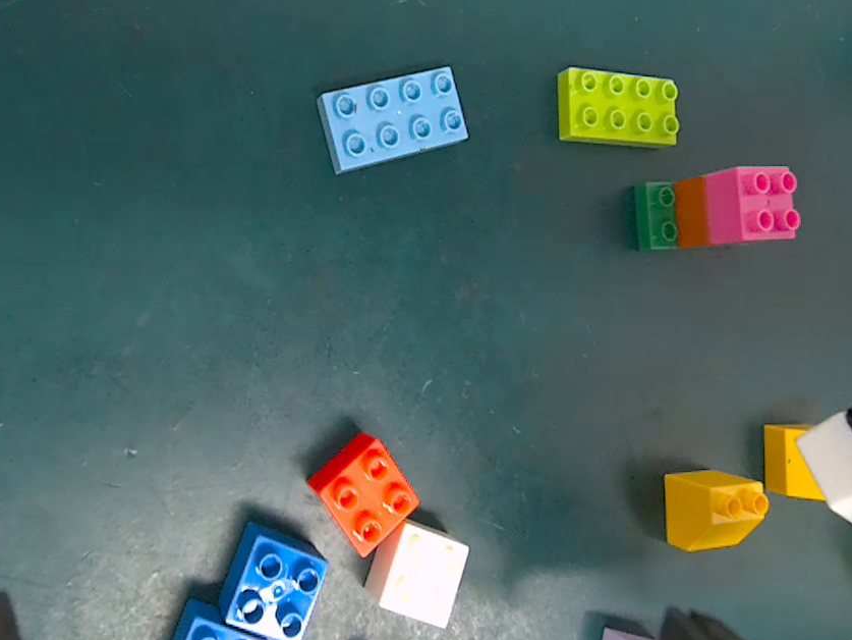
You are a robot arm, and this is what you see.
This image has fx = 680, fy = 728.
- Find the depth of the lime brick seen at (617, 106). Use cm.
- 32.8 cm
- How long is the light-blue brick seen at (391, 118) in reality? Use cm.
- 6.3 cm
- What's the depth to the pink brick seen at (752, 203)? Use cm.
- 30.4 cm
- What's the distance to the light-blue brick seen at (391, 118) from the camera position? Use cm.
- 29.5 cm
